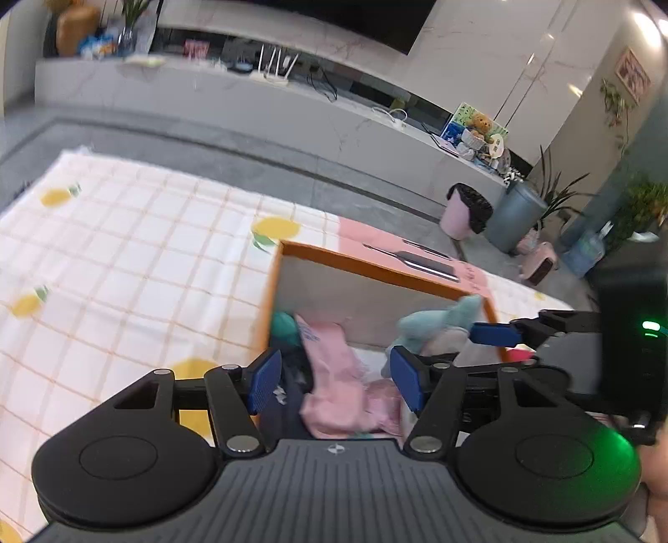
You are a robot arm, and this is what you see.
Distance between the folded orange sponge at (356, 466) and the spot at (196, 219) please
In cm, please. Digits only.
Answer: not visible
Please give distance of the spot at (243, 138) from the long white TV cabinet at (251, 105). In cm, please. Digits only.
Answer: 17.9
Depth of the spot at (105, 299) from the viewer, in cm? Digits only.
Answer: 24.3
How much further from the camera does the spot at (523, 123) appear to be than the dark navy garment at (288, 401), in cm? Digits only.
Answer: 131.2
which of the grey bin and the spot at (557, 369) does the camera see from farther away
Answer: grey bin
